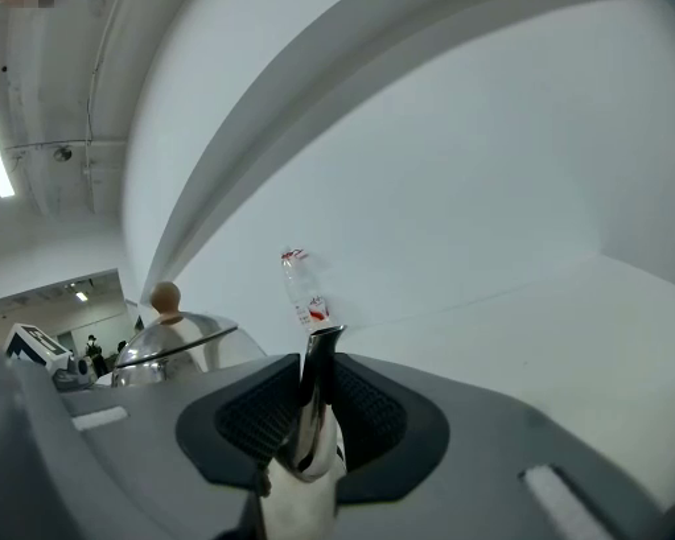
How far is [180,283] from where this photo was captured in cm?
129.7

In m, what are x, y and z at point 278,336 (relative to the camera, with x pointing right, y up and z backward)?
(-0.247, -0.281, -0.801)

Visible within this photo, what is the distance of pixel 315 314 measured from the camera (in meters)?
0.551

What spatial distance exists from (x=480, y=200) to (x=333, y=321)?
0.498 meters

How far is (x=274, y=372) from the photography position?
8.5 cm

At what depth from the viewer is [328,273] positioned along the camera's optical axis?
0.599m

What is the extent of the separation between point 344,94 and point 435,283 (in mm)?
544

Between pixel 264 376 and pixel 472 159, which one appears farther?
pixel 472 159

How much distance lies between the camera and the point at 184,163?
0.599 metres

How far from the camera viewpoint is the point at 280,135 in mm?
550

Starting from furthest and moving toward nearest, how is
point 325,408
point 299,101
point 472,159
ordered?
point 299,101 > point 472,159 > point 325,408

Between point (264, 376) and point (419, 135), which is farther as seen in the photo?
point (419, 135)

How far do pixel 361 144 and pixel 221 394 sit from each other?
0.543 meters

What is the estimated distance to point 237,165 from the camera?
66.1cm

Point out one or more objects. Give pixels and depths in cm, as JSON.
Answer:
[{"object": "steel spout", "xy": [313, 405], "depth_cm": 10.2}]

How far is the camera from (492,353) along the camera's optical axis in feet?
1.213

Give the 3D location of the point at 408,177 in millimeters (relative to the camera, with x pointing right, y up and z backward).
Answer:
(167, 211, -424)

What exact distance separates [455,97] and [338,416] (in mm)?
572
